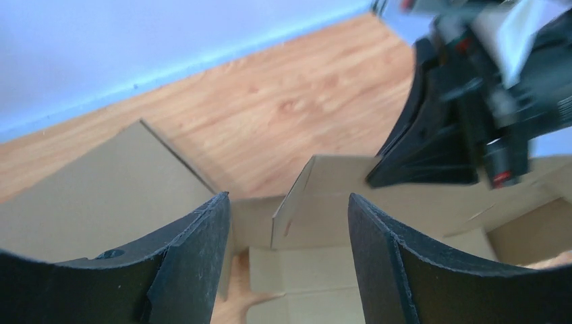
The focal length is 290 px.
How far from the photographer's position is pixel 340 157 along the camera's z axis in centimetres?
21.7

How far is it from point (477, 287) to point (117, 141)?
1.437 feet

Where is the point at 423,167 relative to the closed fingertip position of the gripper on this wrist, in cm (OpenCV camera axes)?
(9.7, -1.5, 5.9)

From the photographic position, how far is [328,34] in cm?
66.2

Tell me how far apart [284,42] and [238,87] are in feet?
0.545

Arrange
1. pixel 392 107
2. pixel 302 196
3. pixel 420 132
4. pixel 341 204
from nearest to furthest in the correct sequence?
pixel 420 132 → pixel 302 196 → pixel 341 204 → pixel 392 107

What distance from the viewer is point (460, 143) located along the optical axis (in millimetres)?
185

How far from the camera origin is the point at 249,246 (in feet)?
1.327

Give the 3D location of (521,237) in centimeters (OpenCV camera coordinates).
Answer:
(30.7, 9.7, 38.4)

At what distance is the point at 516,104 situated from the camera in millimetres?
136

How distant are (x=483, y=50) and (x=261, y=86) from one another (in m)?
0.451

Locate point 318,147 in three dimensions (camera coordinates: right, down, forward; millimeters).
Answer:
(48, -30, 507)

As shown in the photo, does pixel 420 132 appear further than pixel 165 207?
No

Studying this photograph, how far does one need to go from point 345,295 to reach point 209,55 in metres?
0.489

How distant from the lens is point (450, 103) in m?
0.148

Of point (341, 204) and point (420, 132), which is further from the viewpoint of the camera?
point (341, 204)

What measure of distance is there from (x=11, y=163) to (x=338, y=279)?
49.8cm

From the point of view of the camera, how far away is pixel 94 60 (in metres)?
0.449

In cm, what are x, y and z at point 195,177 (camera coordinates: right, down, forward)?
(-12.4, 1.7, 38.0)

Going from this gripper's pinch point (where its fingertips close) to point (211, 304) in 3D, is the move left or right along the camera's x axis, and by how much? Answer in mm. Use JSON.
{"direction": "left", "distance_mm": 30}

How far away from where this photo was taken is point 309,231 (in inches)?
13.86

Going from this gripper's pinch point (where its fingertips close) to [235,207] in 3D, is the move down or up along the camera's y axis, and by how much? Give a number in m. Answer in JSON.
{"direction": "down", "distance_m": 0.025}

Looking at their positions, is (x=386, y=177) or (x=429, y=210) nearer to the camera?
(x=386, y=177)

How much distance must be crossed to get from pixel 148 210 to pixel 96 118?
0.232 meters

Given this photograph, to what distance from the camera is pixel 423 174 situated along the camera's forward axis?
0.721 ft

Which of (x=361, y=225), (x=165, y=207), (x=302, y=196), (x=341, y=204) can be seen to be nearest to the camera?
(x=361, y=225)

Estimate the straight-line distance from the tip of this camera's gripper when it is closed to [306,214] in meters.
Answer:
0.154
